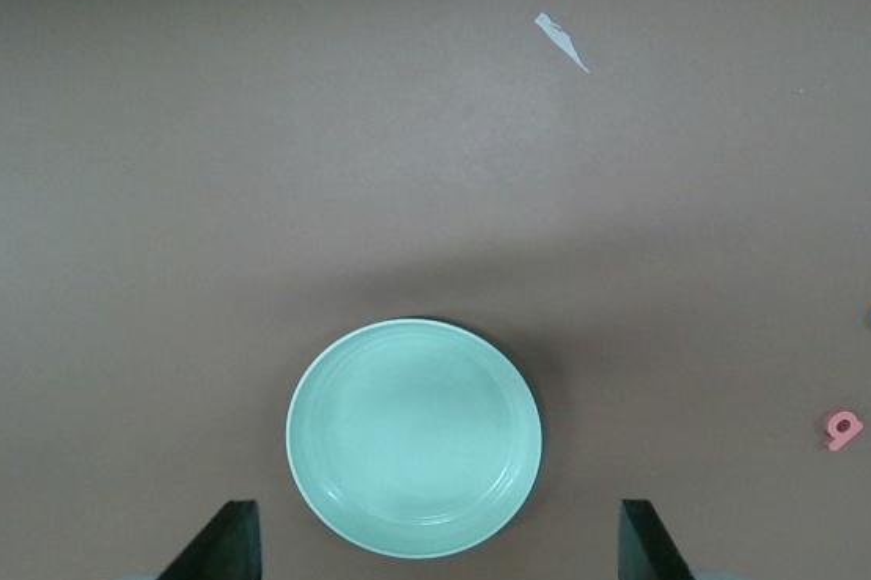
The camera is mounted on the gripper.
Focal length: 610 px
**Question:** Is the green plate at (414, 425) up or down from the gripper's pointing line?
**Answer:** down

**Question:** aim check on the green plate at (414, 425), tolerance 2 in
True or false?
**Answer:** false

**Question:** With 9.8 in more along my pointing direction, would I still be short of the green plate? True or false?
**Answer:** true

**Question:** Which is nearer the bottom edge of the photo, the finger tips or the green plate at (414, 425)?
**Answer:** the finger tips

